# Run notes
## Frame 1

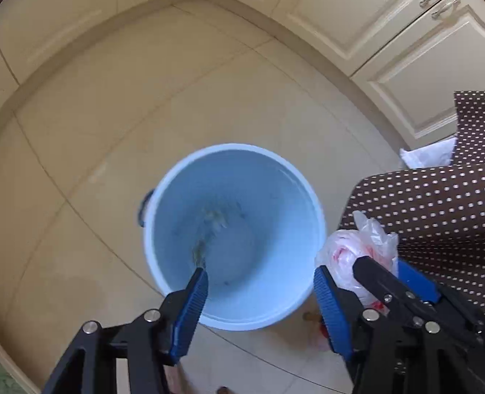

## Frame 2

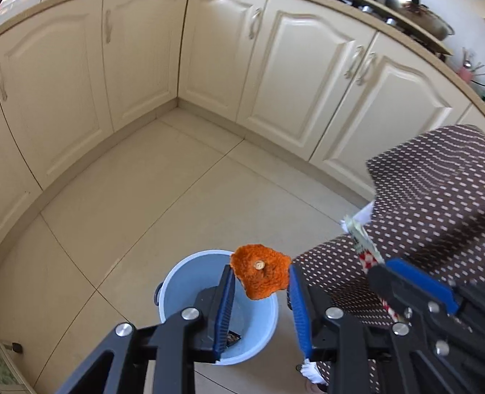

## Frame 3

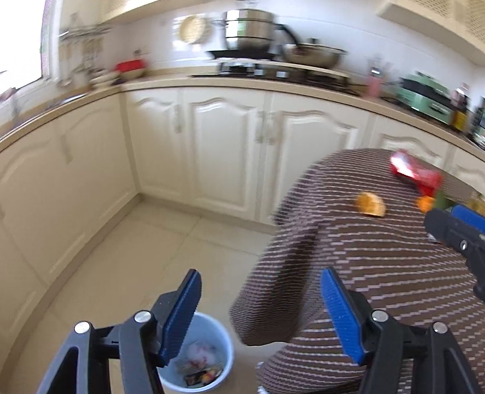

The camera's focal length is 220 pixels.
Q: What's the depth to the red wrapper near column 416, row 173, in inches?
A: The red wrapper near column 416, row 173 is at a depth of 11.1 in.
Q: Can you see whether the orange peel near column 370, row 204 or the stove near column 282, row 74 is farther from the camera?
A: Of the orange peel near column 370, row 204 and the stove near column 282, row 74, the one sitting further away is the stove.
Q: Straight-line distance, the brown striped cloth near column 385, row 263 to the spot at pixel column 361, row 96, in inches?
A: In the real scene, the brown striped cloth near column 385, row 263 and the spot at pixel column 361, row 96 are separated by 31.2 in, point to point.
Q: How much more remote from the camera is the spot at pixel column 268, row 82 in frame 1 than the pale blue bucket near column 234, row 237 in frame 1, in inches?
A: The difference in camera distance, the spot at pixel column 268, row 82 in frame 1 minus the pale blue bucket near column 234, row 237 in frame 1, is 7.6 in.
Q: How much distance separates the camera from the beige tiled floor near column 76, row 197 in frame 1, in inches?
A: From where the picture was taken, the beige tiled floor near column 76, row 197 in frame 1 is about 17.2 in away.
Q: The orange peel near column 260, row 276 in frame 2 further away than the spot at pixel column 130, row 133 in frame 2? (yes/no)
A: no
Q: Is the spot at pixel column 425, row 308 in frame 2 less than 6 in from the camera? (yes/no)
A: yes
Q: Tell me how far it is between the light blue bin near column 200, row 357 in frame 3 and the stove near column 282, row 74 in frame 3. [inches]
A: The 3D distance between the light blue bin near column 200, row 357 in frame 3 and the stove near column 282, row 74 in frame 3 comes to 43.6 in.
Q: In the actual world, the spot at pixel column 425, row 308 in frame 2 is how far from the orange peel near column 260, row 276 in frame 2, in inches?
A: Going straight from the spot at pixel column 425, row 308 in frame 2 to the orange peel near column 260, row 276 in frame 2 covers 3.4 in.
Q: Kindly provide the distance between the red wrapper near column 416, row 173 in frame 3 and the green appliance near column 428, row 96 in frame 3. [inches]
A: The 3D distance between the red wrapper near column 416, row 173 in frame 3 and the green appliance near column 428, row 96 in frame 3 comes to 27.7 in.
